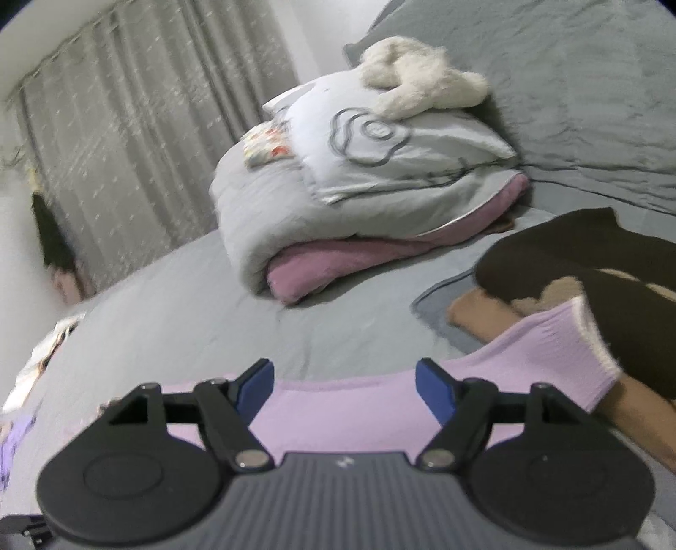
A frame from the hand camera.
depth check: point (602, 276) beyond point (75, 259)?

No

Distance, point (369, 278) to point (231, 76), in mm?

Around 2167 millimeters, point to point.

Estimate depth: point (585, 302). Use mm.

It's roughly 183 millimeters from the lens.

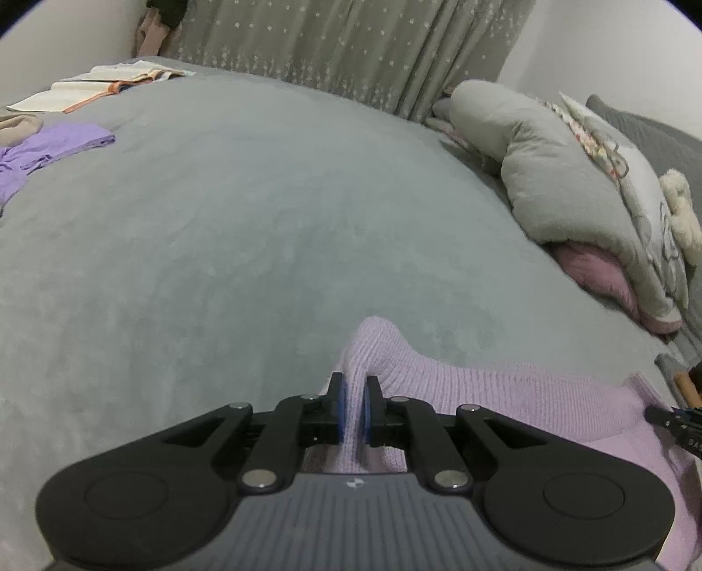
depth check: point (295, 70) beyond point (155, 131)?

Yes

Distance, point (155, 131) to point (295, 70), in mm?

Around 1867 millimeters, point to point.

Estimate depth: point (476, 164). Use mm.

It's roughly 1008 millimeters from the lens.

